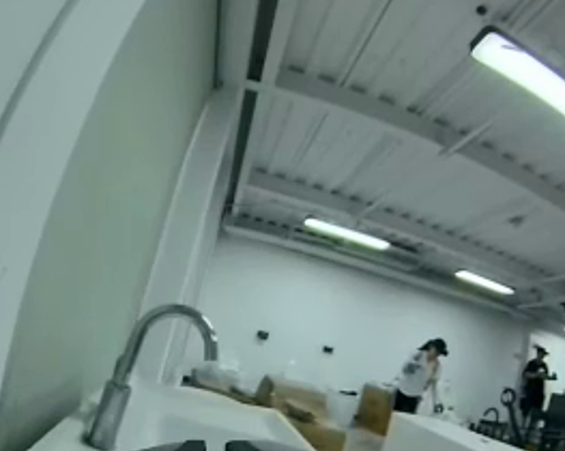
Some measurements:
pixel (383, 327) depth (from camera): 4.81 m
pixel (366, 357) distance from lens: 4.66 m
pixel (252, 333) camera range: 4.36 m
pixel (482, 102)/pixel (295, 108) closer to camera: pixel (482, 102)
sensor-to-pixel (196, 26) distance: 1.32 m
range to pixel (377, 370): 4.65 m
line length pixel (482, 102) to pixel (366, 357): 3.71 m
